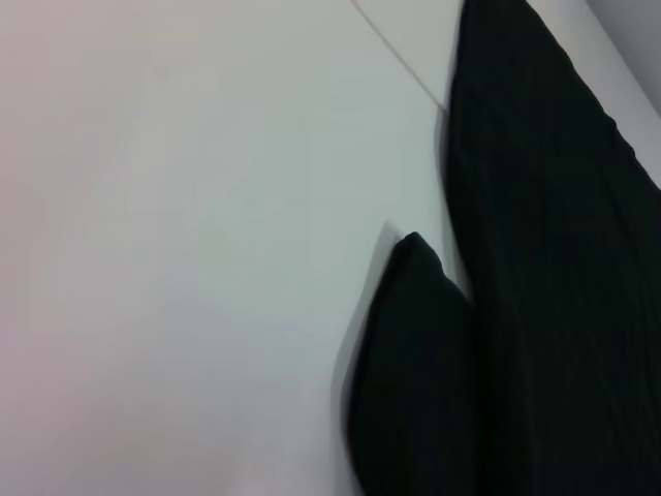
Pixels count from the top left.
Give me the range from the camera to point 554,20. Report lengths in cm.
63.9 centimetres
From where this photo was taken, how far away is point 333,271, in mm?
238 millimetres
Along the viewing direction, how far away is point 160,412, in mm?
163 millimetres
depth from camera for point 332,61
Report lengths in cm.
29.5 centimetres
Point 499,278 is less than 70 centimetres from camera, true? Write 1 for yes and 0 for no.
1
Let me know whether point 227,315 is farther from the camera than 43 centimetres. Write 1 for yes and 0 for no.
0
